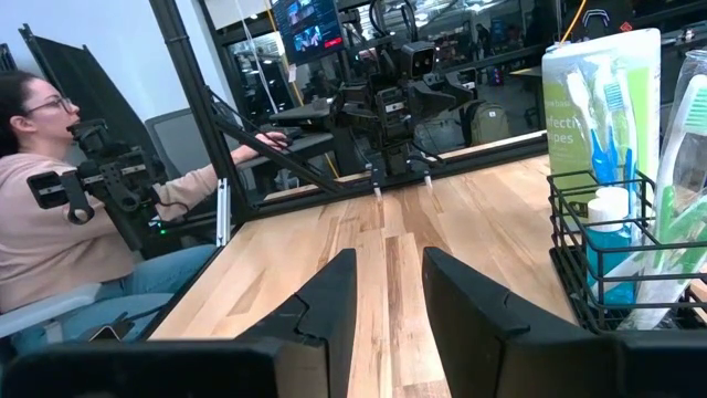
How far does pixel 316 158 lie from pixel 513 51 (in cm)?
316.9

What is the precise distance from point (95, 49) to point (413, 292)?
3414mm

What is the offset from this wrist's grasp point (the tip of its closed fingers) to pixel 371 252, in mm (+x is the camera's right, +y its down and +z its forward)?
(5, 59, 414)

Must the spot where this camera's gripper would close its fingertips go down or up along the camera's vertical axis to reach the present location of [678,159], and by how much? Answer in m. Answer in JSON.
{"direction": "up", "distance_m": 0.042}

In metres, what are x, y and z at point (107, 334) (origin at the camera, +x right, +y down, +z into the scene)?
(-0.289, 0.153, 0.403)

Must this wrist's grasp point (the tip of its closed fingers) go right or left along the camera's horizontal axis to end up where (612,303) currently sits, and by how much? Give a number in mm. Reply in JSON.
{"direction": "right", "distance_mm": 178}

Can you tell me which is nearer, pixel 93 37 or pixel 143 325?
pixel 143 325

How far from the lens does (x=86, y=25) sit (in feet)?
8.857

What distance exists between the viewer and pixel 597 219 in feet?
0.915

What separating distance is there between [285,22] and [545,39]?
301.5cm

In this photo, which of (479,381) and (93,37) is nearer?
(479,381)

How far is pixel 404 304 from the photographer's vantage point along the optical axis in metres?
0.394

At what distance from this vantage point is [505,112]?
3642mm

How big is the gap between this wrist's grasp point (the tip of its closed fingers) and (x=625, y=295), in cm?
24.9

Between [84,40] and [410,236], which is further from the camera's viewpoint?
[84,40]

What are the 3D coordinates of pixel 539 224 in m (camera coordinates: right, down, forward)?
(0.240, 0.034, 0.479)

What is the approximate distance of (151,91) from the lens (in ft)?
9.871

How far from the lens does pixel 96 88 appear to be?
103.04 inches

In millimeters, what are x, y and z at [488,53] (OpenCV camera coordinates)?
(1325, -1517, 3694)

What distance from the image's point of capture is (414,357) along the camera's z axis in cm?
32.0

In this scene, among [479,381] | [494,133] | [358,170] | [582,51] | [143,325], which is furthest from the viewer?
[494,133]

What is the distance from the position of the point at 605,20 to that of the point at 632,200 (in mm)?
4091

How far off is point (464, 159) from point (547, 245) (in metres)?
0.385

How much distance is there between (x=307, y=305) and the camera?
6.8cm

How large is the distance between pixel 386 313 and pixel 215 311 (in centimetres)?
24.3

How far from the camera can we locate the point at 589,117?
325mm

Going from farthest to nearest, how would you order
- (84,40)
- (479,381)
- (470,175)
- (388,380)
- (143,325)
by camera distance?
1. (84,40)
2. (470,175)
3. (143,325)
4. (388,380)
5. (479,381)
